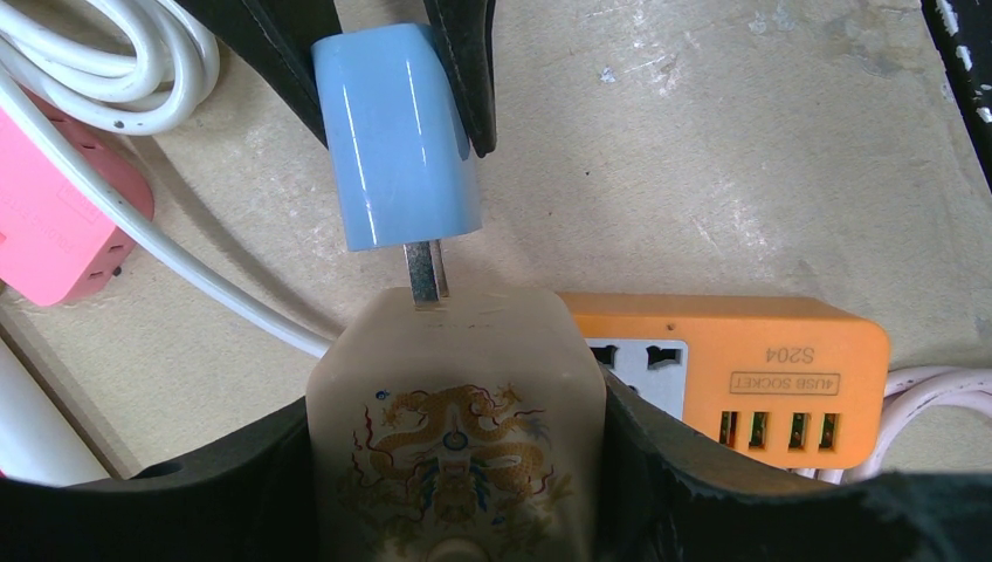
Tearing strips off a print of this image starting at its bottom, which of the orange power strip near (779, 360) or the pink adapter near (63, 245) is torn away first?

The orange power strip.

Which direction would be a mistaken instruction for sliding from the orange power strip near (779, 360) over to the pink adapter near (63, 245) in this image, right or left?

Right.

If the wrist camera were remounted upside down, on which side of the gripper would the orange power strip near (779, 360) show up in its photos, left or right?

Left.

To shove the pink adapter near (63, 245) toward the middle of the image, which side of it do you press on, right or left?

Left.

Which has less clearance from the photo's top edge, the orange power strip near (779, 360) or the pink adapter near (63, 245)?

The pink adapter.

